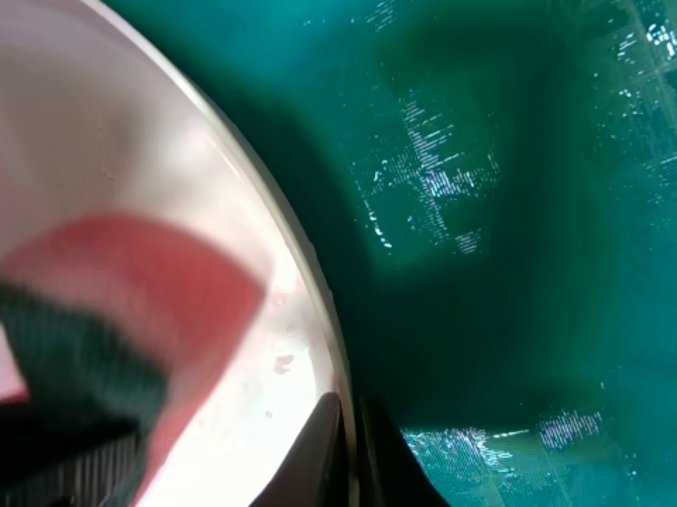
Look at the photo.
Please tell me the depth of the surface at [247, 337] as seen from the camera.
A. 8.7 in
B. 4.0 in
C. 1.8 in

B

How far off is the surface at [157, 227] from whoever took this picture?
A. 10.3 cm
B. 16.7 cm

A

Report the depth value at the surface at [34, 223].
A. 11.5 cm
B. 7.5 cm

A

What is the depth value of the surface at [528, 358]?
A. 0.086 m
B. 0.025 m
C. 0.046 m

A

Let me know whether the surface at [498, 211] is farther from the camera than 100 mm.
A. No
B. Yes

A

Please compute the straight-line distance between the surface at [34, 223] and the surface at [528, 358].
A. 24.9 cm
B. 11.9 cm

B

